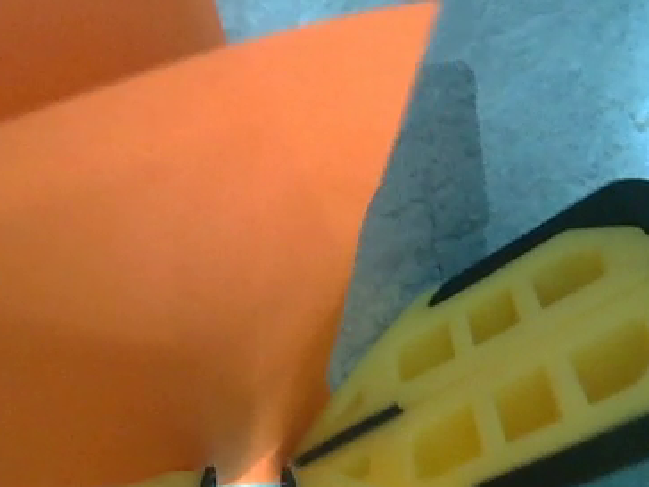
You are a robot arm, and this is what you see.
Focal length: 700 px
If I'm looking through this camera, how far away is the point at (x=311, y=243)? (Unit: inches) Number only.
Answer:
3.8
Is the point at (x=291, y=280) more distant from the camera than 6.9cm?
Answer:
Yes
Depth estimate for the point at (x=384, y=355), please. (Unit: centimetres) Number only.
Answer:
11.6
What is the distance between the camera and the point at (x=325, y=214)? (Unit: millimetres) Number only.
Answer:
99
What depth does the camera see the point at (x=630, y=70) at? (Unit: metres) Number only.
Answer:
0.164
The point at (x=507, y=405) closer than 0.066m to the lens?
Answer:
No
